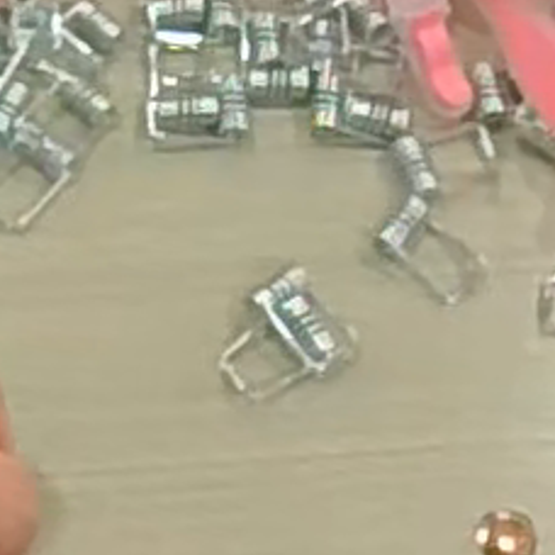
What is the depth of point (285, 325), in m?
0.33
